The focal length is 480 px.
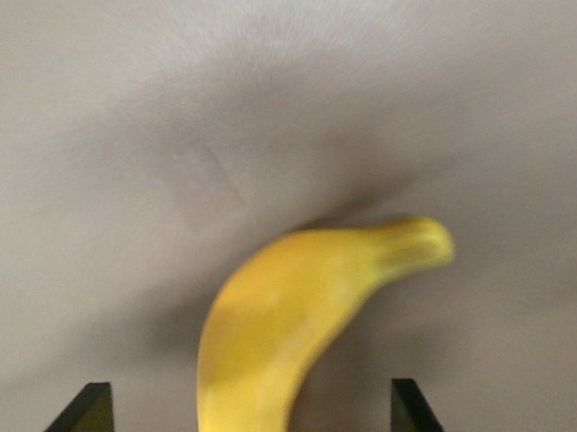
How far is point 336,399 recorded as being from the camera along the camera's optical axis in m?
0.196

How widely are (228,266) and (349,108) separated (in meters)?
0.073

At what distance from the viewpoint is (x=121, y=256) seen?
0.179 m

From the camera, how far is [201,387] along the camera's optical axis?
16.0 centimetres

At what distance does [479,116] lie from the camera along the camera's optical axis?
16.2cm

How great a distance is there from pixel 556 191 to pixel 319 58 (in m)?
0.097

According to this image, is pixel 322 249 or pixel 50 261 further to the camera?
pixel 50 261

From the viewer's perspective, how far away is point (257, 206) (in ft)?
0.567

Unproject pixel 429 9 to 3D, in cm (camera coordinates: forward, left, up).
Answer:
(15.3, -4.6, 6.7)

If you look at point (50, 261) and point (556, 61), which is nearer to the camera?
point (556, 61)

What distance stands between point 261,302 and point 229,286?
0.66 inches

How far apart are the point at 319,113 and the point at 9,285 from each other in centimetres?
13.7

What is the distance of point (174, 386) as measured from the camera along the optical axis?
195mm

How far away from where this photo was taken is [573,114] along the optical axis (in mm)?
161

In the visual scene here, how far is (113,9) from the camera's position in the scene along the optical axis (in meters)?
0.155

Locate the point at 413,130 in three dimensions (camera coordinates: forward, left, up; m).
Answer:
(0.164, -0.043, 0.030)

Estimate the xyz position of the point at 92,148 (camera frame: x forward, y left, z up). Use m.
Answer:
(0.168, 0.070, 0.024)

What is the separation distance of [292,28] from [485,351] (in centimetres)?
14.2

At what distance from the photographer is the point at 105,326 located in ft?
0.617

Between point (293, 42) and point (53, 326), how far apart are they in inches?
5.64
